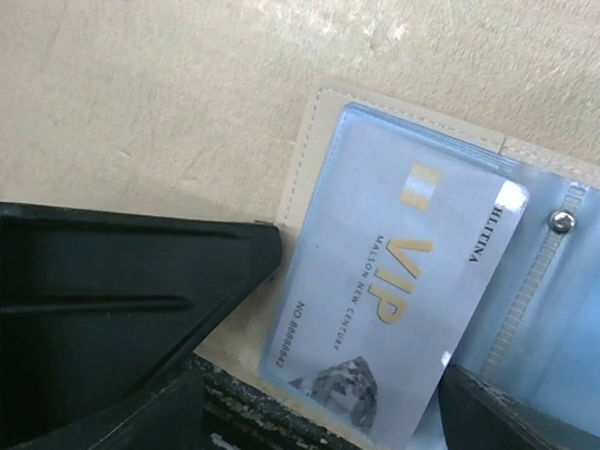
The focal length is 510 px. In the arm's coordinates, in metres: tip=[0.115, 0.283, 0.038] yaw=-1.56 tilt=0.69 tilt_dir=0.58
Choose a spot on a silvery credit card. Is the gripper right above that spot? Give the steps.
Silvery credit card: at (412, 213)
Spot straight below the gripper: (342, 358)
Gap right in the picture ~ 0.021 m
Gap up in the picture ~ 0.048 m
Picture right, in the arm's axes = (cos(yaw), sin(yaw)) = (cos(-1.56), sin(-1.56)) = (0.011, -1.000)
Picture up, in the arm's axes = (-sin(yaw), cos(yaw)) = (1.000, 0.011)
Move = gap right * picture right + gap up * picture up = 0.021 * (0.011, -1.000) + 0.048 * (1.000, 0.011) = (0.048, -0.020) m
Target = tip + move = (0.115, 0.283) + (0.048, -0.020) = (0.163, 0.263) m
Distance to move = sqrt(0.048**2 + (-0.020)**2) = 0.052 m
Lined up (within 0.02 m)? 0.052 >= 0.02, so no
